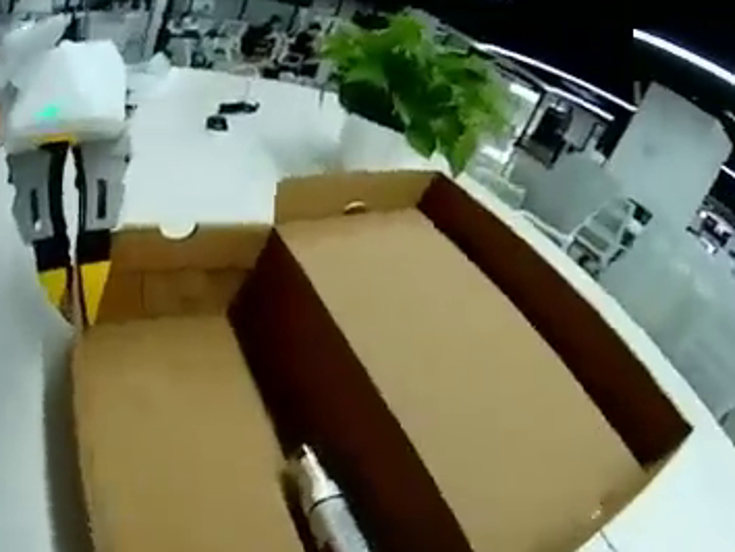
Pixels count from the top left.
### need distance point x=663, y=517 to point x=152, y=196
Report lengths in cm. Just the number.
73.7

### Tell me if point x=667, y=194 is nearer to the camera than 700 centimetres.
Yes

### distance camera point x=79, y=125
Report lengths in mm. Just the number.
184

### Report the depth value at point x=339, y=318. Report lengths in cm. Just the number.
26.8

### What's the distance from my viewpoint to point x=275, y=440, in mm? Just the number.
275

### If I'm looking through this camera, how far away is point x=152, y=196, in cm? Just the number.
50.8

